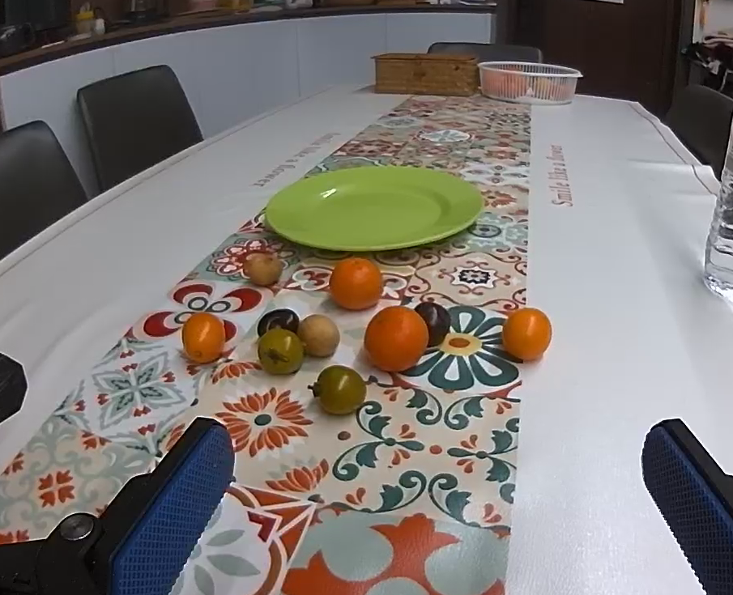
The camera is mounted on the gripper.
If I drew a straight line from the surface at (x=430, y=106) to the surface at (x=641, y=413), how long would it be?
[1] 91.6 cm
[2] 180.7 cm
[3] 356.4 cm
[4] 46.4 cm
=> [1]
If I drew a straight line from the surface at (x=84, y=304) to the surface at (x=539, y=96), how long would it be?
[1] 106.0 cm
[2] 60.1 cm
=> [1]
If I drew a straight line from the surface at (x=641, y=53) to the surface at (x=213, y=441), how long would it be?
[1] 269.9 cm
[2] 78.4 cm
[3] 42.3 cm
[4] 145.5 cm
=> [1]
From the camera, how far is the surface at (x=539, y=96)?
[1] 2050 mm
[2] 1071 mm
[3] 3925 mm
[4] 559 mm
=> [2]
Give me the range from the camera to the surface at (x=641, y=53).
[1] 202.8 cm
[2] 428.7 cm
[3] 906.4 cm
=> [1]
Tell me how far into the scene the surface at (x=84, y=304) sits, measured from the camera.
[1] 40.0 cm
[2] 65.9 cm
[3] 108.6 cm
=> [1]
